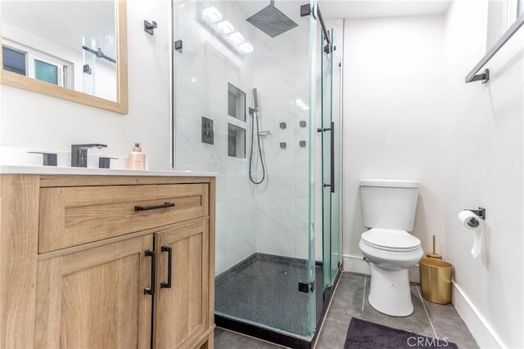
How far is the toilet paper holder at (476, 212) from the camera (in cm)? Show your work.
Opposite edges: (464, 209), (484, 219)
Physical size across the view ≈ 12.2 cm
Size in the image = √((484 − 464)² + (219 − 209)²) = 22 px
Focal length ≈ 250 px
Distance from the camera = focal length × physical size ÷ size in the image = 250 × 12.2 ÷ 22 = 138.6 cm
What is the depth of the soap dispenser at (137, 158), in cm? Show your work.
Opposite edges: (136, 142), (136, 170)
Physical size across the view ≈ 13.3 cm
Size in the image = 170 − 142 = 28 px
Distance from the camera = focal length × physical size ÷ size in the image = 250 × 13.3 ÷ 28 = 118.8 cm
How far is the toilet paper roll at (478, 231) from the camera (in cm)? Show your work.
Opposite edges: (463, 209), (480, 254)
Physical size across the view ≈ 25.5 cm
Size in the image = √((480 − 463)² + (254 − 209)²) = 48 px
Distance from the camera = focal length × physical size ÷ size in the image = 250 × 25.5 ÷ 48 = 132.8 cm
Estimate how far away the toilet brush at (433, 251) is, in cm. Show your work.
Opposite edges: (434, 235), (434, 258)
Physical size across the view ≈ 19.0 cm
Size in the image = 258 − 235 = 23 px
Distance from the camera = focal length × physical size ÷ size in the image = 250 × 19.0 ÷ 23 = 206.5 cm
